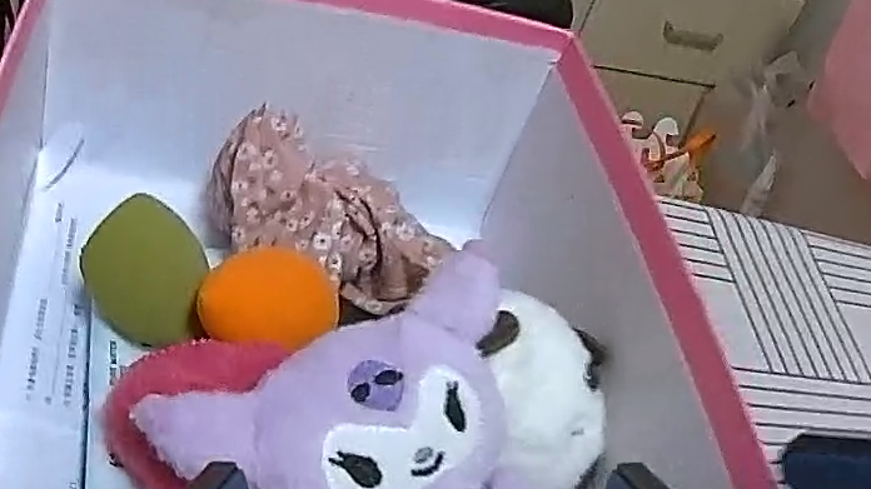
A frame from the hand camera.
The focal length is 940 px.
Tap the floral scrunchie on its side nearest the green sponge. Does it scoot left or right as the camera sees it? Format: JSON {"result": "right"}
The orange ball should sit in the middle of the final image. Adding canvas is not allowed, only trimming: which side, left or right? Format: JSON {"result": "right"}
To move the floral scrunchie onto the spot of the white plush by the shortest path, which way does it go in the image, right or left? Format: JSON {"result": "right"}
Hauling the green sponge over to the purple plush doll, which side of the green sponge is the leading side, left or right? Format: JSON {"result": "right"}
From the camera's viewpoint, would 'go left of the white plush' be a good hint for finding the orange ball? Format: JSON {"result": "yes"}
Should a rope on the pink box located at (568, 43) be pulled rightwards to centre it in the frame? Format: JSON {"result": "no"}
